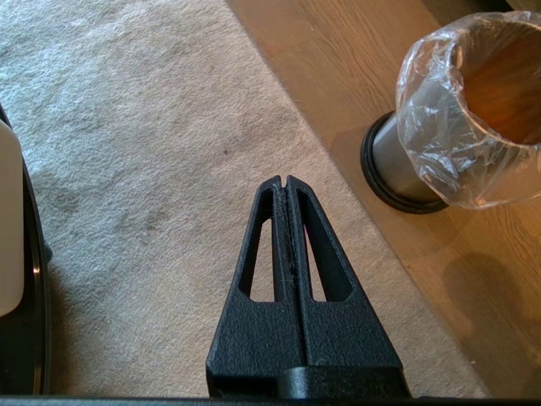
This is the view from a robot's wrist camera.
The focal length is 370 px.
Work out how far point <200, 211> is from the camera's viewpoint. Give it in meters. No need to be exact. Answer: 0.72
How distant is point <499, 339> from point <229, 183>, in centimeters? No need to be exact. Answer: 60
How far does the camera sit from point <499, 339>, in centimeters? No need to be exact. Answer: 72
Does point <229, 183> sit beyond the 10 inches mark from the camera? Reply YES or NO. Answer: YES
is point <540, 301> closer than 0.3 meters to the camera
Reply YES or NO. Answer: NO
